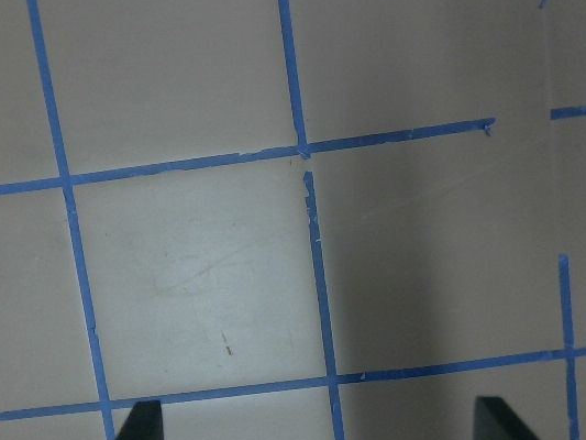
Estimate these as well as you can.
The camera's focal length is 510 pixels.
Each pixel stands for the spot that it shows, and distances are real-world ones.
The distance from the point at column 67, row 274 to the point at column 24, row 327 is 75 mm.
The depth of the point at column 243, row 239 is 508 mm.
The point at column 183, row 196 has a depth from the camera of 503 mm.
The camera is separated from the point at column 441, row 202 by 503 mm.
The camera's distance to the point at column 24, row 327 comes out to 519 mm.
